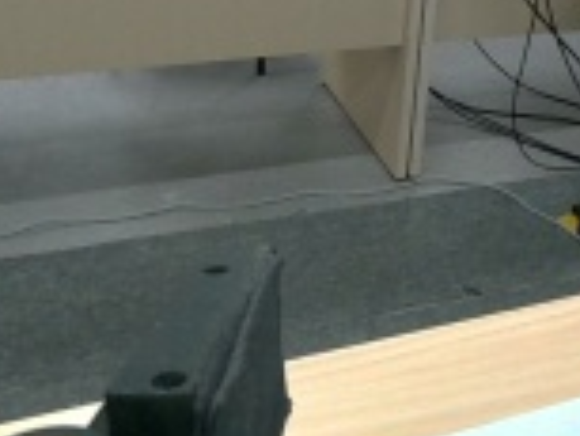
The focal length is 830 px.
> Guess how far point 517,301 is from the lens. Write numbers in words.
one hundred fifty-one centimetres
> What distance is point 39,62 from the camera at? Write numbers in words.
one hundred fifty-three centimetres
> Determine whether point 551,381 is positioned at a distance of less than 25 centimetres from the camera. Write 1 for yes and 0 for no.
0
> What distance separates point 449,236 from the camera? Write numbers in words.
one hundred sixty-nine centimetres
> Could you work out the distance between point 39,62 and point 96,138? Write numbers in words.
fifty-three centimetres
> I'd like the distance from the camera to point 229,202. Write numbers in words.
one hundred eighty-one centimetres
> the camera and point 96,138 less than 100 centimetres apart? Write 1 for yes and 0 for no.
0
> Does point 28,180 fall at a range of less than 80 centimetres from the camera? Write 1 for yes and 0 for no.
0
